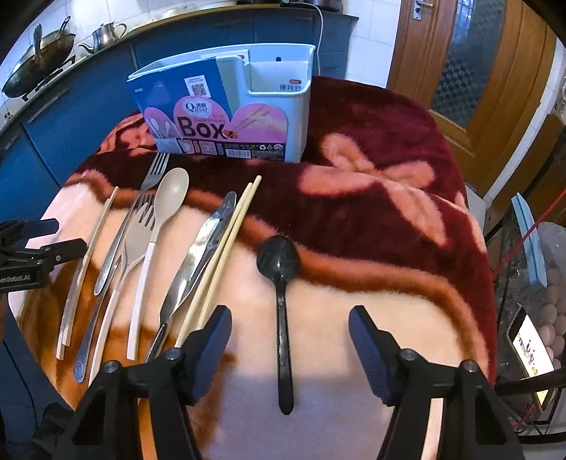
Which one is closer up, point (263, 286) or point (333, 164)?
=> Point (263, 286) is the nearer one.
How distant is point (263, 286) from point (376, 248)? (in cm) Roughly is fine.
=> Roughly 9 centimeters in a straight line.
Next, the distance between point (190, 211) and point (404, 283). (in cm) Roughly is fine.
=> Looks like 18 centimeters.
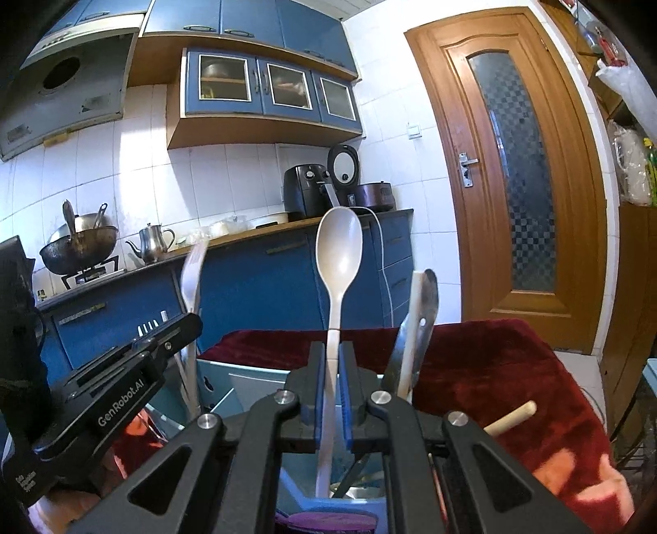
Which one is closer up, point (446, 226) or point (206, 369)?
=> Point (206, 369) is the nearer one.
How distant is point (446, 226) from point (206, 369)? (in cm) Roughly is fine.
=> Roughly 135 centimeters in a straight line.
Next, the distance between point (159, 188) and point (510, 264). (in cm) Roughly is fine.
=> Looks like 172 centimeters.
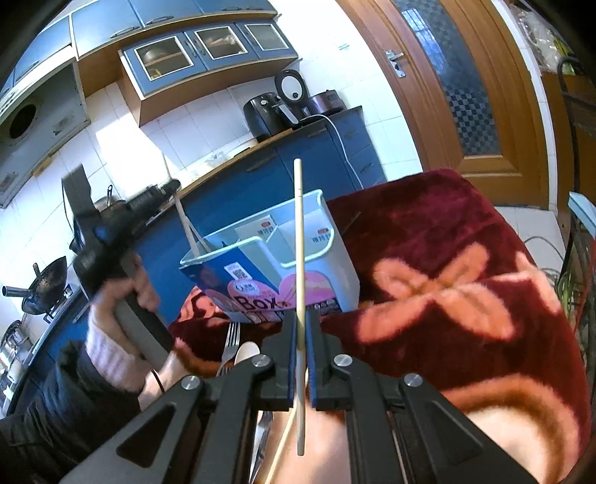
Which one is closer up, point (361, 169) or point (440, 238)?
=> Point (440, 238) is the nearer one.
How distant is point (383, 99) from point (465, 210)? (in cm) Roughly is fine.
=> Roughly 126 centimeters in a straight line.
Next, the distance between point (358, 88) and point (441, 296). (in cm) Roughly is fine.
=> Looks like 147 centimeters.
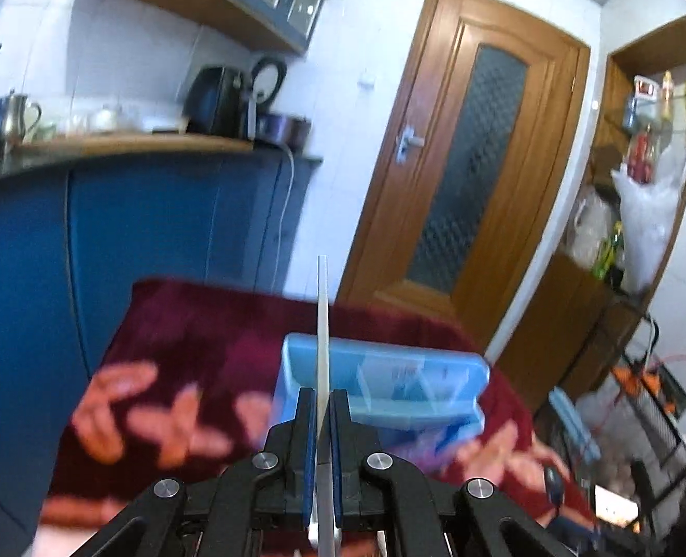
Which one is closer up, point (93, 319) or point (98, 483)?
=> Point (98, 483) is the nearer one.
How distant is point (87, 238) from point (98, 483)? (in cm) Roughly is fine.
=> Roughly 46 centimeters in a straight line.
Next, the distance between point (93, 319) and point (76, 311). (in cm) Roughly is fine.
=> Looks like 5 centimeters.
